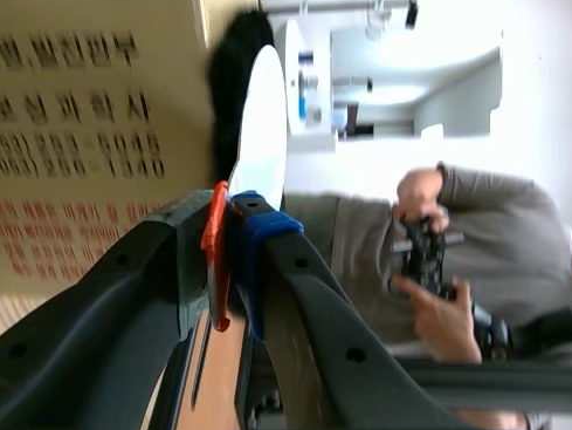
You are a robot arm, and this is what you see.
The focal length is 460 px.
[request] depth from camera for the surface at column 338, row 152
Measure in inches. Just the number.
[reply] 93.7
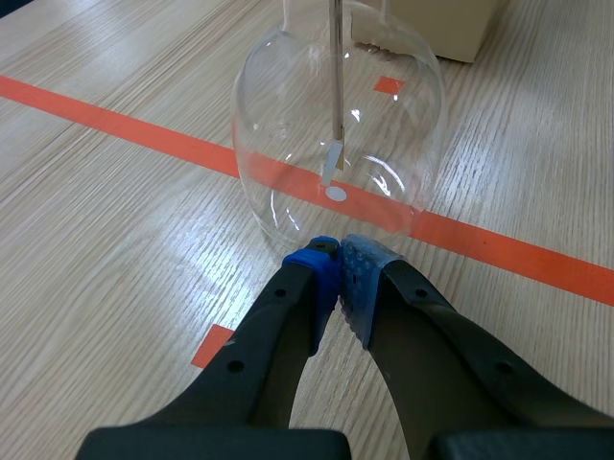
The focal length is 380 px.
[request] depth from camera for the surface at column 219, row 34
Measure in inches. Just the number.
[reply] 12.6
